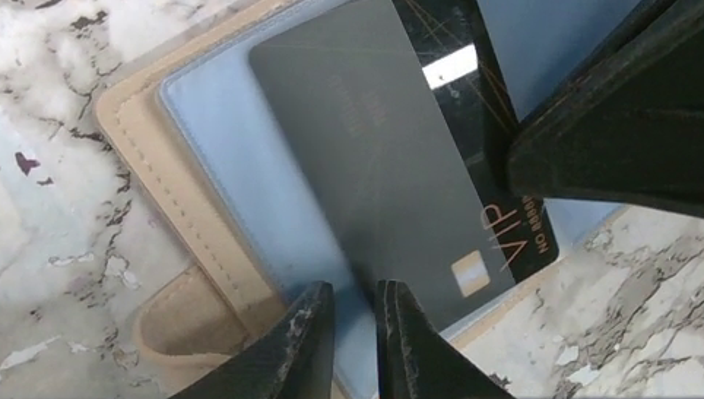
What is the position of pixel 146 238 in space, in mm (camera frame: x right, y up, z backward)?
(-45, -9, -141)

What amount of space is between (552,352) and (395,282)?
0.075 meters

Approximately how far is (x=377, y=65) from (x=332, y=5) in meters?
0.017

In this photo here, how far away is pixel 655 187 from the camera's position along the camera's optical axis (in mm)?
138

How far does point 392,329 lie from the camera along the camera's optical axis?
0.111m

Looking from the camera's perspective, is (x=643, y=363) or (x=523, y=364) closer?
(x=523, y=364)

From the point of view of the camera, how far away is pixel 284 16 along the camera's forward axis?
0.464 feet

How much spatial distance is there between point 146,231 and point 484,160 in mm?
83

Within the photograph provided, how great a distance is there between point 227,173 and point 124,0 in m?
0.041

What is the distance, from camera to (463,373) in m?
0.089

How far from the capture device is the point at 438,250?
0.530 ft

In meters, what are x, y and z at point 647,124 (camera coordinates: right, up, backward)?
(0.063, 0.016, -0.131)

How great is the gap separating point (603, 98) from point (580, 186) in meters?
0.024

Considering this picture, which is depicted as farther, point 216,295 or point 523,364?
point 523,364

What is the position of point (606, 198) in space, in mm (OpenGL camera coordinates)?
(60, 0, -145)

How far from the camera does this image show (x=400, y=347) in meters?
0.101

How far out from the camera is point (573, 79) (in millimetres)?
146

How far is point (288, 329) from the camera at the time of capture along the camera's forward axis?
0.363 feet

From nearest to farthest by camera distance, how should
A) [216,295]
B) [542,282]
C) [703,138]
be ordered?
[703,138]
[216,295]
[542,282]

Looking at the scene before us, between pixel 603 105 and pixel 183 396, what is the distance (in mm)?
102

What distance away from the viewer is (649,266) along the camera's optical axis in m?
0.201

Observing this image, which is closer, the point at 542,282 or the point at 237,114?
the point at 237,114

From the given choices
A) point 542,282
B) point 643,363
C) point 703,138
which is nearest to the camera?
point 703,138
